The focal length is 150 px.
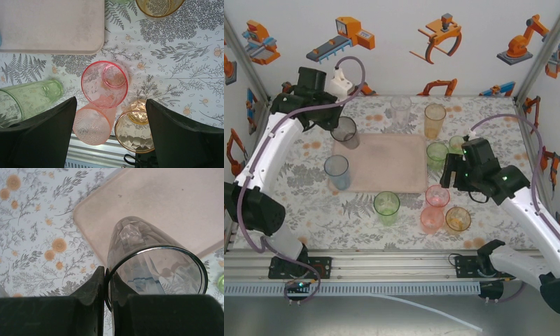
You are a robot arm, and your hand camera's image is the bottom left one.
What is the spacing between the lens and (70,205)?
381 millimetres

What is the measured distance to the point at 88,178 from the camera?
1.200ft

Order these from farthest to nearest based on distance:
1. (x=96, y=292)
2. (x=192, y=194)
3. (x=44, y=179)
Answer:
(x=44, y=179) > (x=192, y=194) > (x=96, y=292)

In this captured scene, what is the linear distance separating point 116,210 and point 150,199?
8.3 centimetres

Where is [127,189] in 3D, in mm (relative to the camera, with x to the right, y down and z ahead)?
(36, -148, 358)

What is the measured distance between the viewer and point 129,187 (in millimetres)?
357

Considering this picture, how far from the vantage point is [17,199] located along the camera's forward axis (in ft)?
1.287

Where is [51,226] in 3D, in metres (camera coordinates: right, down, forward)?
(-0.161, -0.067, 0.395)

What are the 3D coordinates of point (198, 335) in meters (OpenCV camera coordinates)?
(0.017, 0.016, 0.030)

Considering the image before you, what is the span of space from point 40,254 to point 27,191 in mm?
171

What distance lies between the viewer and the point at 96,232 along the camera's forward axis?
0.383m

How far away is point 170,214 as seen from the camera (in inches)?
14.10

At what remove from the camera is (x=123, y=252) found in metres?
0.122

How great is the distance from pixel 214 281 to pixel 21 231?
0.515m

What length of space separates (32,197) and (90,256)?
8.52 inches

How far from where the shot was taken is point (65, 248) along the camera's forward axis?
1.317 ft

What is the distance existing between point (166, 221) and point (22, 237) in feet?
1.252

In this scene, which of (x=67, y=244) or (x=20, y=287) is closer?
(x=67, y=244)

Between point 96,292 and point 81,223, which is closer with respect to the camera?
point 96,292

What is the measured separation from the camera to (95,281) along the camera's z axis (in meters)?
0.103

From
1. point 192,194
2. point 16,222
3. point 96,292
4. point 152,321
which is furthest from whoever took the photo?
point 16,222

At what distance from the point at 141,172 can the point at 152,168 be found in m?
0.024
